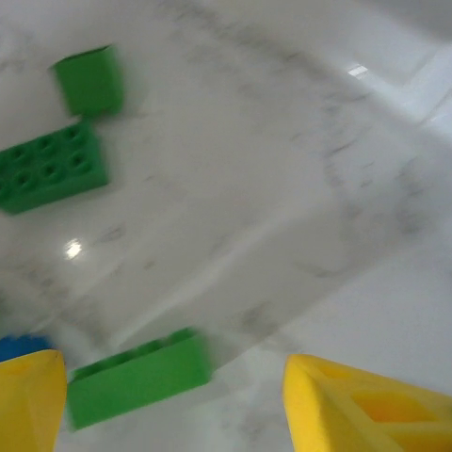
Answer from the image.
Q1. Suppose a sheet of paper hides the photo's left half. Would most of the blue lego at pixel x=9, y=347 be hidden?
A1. Yes.

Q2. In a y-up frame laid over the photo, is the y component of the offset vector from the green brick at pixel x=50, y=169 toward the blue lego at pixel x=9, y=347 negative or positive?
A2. Negative.

